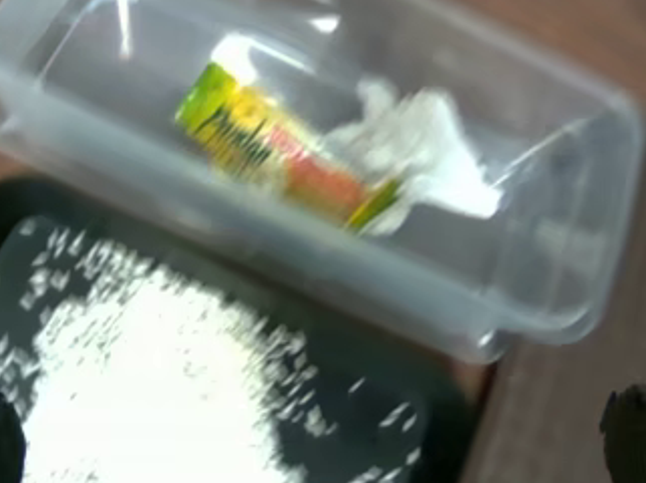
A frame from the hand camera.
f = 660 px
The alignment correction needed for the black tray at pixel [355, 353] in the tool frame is 26 mm to the right and 169 mm down.
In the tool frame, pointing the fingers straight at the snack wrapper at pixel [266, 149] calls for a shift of 24 mm to the left and 69 mm down.
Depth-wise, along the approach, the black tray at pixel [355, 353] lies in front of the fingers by 217 mm.
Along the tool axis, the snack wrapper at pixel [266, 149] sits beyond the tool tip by 273 mm.
